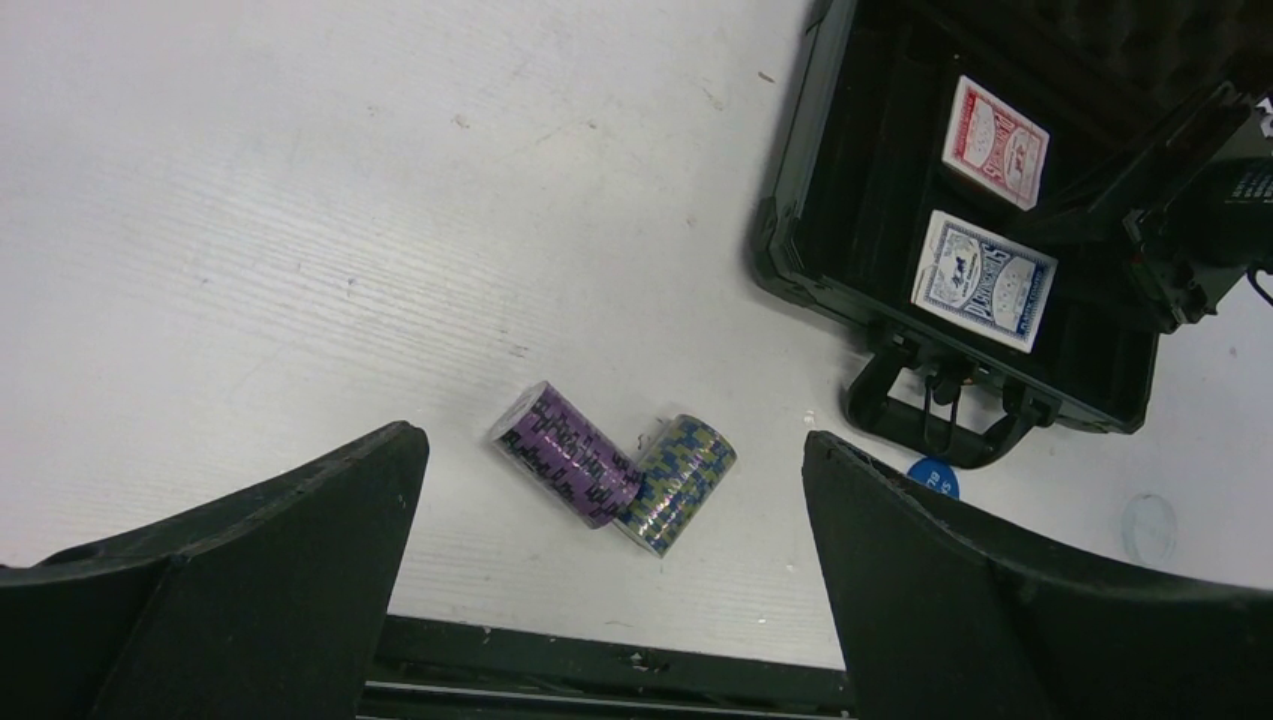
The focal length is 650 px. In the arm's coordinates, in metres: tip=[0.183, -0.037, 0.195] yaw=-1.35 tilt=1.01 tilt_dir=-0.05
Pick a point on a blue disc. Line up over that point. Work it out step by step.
Blue disc: at (934, 468)
Going straight down, the gripper lands at: (473, 425)
Gap right in the picture ~ 0.306 m
Gap up in the picture ~ -0.029 m
Picture right, in the arm's axes = (cos(yaw), sin(yaw)) = (cos(-1.35), sin(-1.35)) = (0.219, -0.976)
Picture up, in the arm's axes = (-sin(yaw), cos(yaw)) = (0.976, 0.219)
Move = gap right * picture right + gap up * picture up = 0.306 * (0.219, -0.976) + (-0.029) * (0.976, 0.219) = (0.039, -0.305) m
Target = tip + move = (0.183, -0.037) + (0.039, -0.305) = (0.222, -0.342) m
Length of the move = sqrt(0.039**2 + (-0.305)**2) = 0.307 m
Lined up before moving (within 0.02 m)? 0.307 >= 0.02, so no
